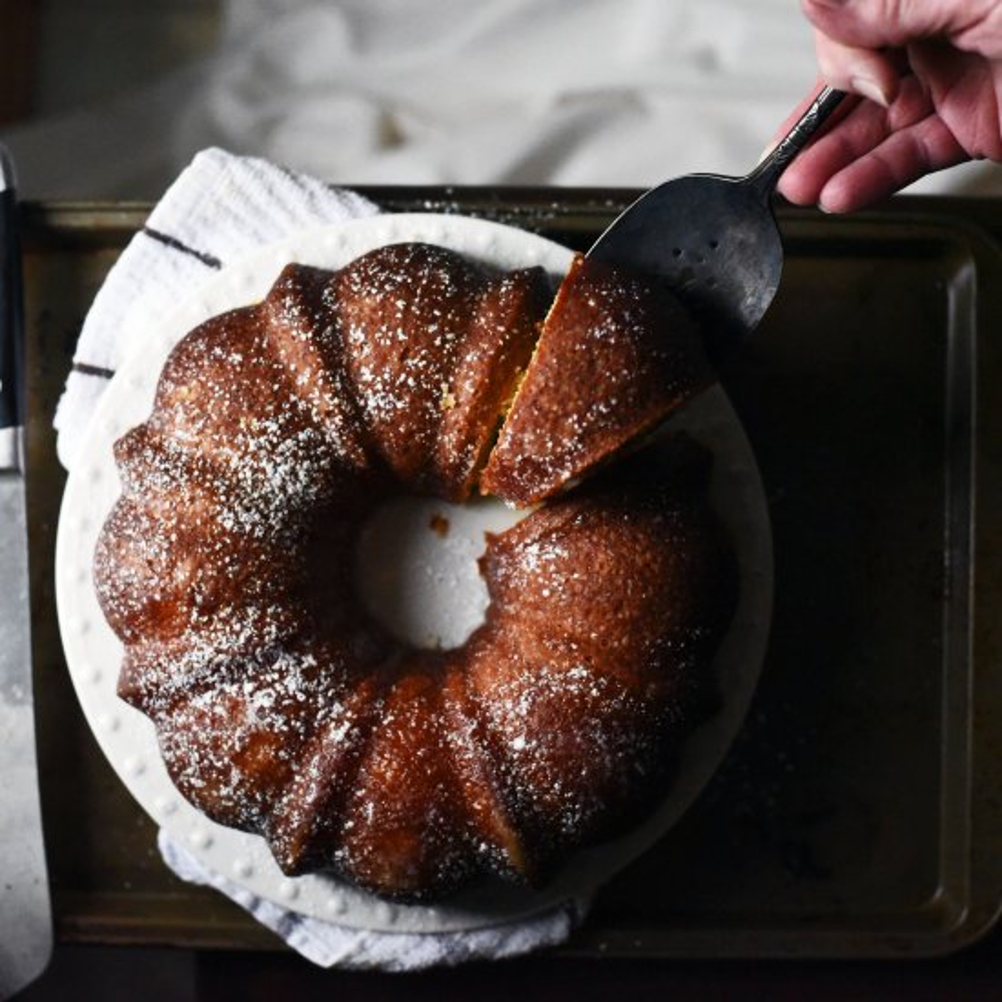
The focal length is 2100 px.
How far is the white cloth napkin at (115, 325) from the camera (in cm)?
83.7
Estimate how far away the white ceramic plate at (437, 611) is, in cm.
82.3
